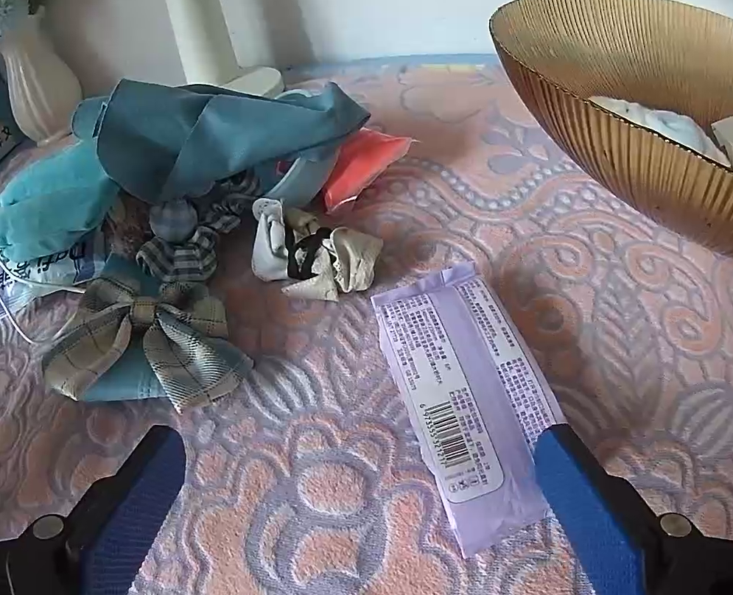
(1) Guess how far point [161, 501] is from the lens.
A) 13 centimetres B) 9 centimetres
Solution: B)
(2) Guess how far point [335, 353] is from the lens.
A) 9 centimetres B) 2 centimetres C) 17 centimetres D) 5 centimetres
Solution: C)
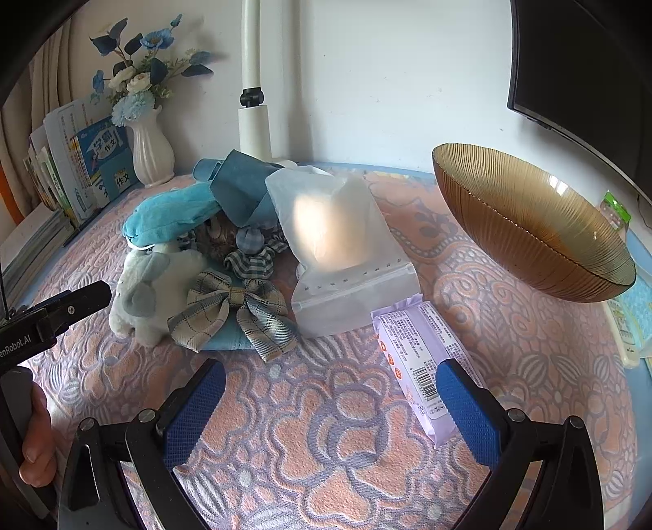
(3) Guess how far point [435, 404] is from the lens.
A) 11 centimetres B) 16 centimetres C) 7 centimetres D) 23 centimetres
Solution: A)
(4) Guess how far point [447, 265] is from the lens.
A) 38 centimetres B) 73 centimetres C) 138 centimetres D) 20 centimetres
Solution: D)
